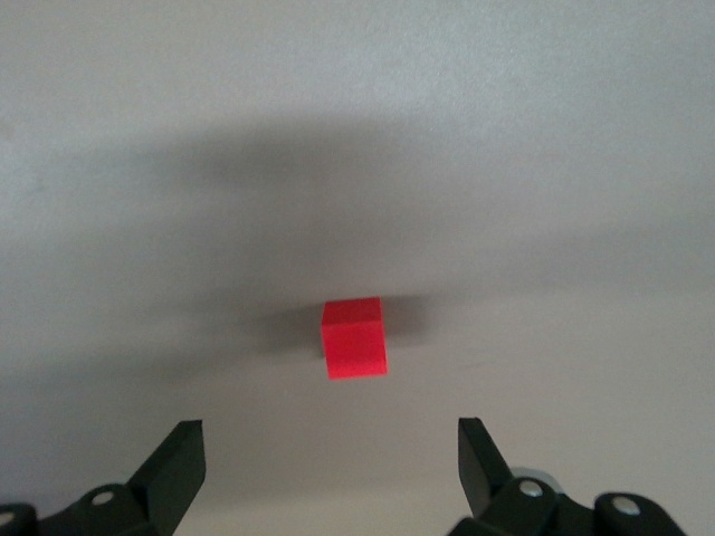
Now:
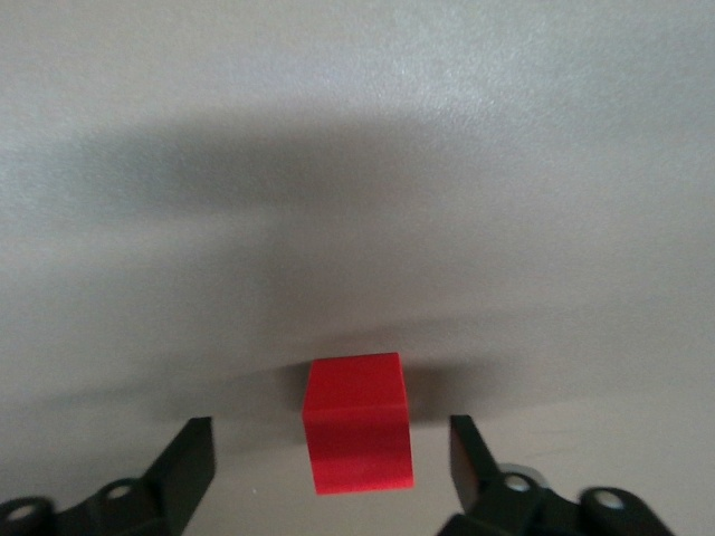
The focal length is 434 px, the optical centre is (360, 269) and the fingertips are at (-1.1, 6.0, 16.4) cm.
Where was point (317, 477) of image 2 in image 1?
[329, 368]
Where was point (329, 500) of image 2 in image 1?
[337, 383]
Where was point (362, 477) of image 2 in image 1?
[357, 368]
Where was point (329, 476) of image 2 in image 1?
[336, 367]
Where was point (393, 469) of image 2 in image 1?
[376, 363]
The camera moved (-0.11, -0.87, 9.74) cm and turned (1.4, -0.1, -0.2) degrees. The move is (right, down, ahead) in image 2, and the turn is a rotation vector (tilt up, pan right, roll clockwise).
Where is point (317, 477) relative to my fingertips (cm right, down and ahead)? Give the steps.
Match in image 1: (329, 368)
Lens distortion: small
With the camera's turn undone = (329, 368) rotated by (-1.4, 0.1, 0.2) degrees = (329, 379)
Disparity in y = 379 - 477 = -98 px
Pixels from centre = 379 - 269 = 110 px
Depth = (focal length × move down - pixels from centre × move ahead) / disparity = (434 × (-0.87) - 110 × 9.74) / (-98) = (-377.58 - 1071.4) / (-98) = -1448.98 / (-98) = 14.8 cm
Right of the camera = (x - centre x) × depth / focal length = (317 - 360) × 14.8 / 434 = -1.5 cm
Down from the camera = (y - centre y) × depth / focal length = (477 - 269) × 14.8 / 434 = 7.1 cm
Offset = (right, down, depth) - fingertips = (-1.5, 7.1, 14.8) - (-1.1, 6.0, 16.4) = (-0.4, 1.1, -1.6) cm
Would closing now pinch that exact spot? yes
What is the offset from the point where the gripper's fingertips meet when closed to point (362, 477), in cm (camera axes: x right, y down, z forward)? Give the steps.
Match in image 1: (357, 368)
Lens distortion: small
With the camera's turn undone = (357, 368) rotated by (-1.4, 0.1, 0.2) degrees = (357, 379)
Disparity in y = 379 - 477 = -98 px
Pixels from centre = 379 - 269 = 110 px
Depth = (focal length × move down - pixels from centre × move ahead) / disparity = (434 × (-0.87) - 110 × 9.74) / (-98) = (-377.58 - 1071.4) / (-98) = -1448.98 / (-98) = 14.8 cm
Right of the camera = (x - centre x) × depth / focal length = (362 - 360) × 14.8 / 434 = 0.1 cm
Down from the camera = (y - centre y) × depth / focal length = (477 - 269) × 14.8 / 434 = 7.1 cm
Offset = (right, down, depth) - fingertips = (0.1, 7.1, 14.8) - (-1.1, 6.0, 16.4) = (1.2, 1.1, -1.6) cm
Would closing now pinch that exact spot? yes
